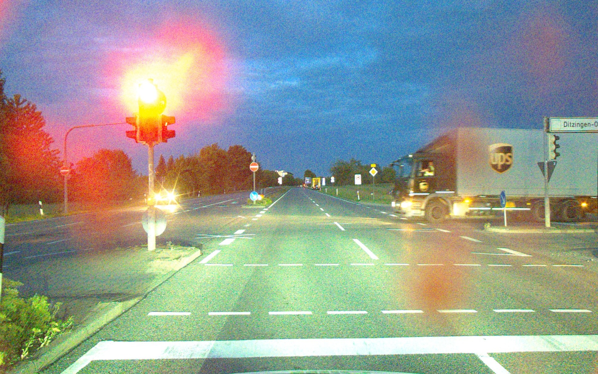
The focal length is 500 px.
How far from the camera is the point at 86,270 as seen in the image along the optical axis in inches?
347

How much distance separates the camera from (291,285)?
786 centimetres

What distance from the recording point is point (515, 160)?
22.1m

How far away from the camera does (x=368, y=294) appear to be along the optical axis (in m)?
7.12

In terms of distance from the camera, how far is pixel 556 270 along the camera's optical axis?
936cm

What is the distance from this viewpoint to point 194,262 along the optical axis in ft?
32.7

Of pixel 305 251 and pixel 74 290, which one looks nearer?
pixel 74 290

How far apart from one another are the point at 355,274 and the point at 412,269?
1170mm

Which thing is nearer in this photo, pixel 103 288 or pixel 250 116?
pixel 103 288

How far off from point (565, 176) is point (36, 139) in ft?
114

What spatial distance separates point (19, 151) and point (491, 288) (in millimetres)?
38031

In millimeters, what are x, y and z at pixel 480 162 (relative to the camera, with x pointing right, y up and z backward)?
(7704, 907, -21964)

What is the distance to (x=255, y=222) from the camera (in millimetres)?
20665

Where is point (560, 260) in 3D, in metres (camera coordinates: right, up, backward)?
(5.50, -1.56, -10.80)

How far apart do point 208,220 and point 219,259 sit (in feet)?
40.8

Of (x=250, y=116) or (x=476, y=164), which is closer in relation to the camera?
(x=476, y=164)

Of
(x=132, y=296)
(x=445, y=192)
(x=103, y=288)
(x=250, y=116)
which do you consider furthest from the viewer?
(x=250, y=116)

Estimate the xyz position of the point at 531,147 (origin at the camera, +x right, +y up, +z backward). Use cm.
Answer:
(1001, 154, -2216)

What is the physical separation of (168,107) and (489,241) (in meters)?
9.56

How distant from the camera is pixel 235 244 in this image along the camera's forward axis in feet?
43.4

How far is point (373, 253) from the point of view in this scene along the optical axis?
11.4 metres

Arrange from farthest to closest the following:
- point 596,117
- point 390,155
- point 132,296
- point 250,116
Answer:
1. point 390,155
2. point 250,116
3. point 596,117
4. point 132,296

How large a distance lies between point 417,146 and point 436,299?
53.1ft
